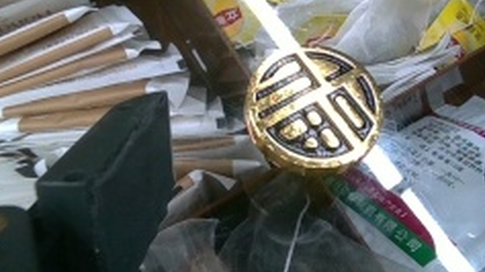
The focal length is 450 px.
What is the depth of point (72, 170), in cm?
6.5
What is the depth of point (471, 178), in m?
0.149
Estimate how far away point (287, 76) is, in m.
0.108
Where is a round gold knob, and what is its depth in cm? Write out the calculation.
Position in the image: (316, 109)
Edge pixels: (246, 108), (381, 108)
Apparent size = 381 − 246 = 135 px
Physical size ≈ 3.2 cm
Depth = focal length × physical size / apparent size = 450 × 3.2 / 135 = 10.7 cm
